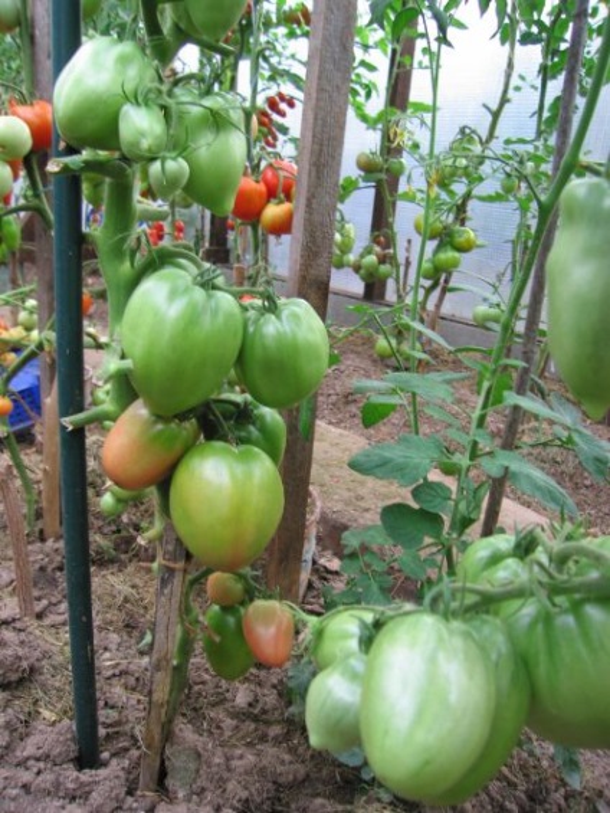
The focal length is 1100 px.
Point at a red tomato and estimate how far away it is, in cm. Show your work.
Pixel: (269, 632)
Opposite edges: (261, 599), (276, 665)
Span in pixels = sqrt((276 - 261)^2 + (665 - 599)^2) = 68 px
True span ≈ 5.4 cm
Depth = focal length * true span / span in pixels = 1100 * 5.4 / 68 = 87.4 cm
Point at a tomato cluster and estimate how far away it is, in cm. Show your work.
Pixel: (243, 628)
Opposite edges: (207, 579), (274, 666)
Span in pixels = sqrt((274 - 207)^2 + (666 - 579)^2) = 110 px
True span ≈ 9.3 cm
Depth = focal length * true span / span in pixels = 1100 * 9.3 / 110 = 93.0 cm
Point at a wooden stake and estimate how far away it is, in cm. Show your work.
Pixel: (163, 659)
Opposite edges: (148, 792), (171, 527)
Span in pixels = sqrt((171 - 148)^2 + (792 - 527)^2) = 266 px
True span ≈ 21.7 cm
Depth = focal length * true span / span in pixels = 1100 * 21.7 / 266 = 89.7 cm
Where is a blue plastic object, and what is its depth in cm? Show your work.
Pixel: (25, 396)
Opposite edges: (19, 430), (32, 359)
Span in pixels = sqrt((32 - 19)^2 + (430 - 359)^2) = 72 px
True span ≈ 12.9 cm
Depth = focal length * true span / span in pixels = 1100 * 12.9 / 72 = 197.1 cm
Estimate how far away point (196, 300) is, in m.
0.722
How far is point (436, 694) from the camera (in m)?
0.545
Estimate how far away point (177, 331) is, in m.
0.715
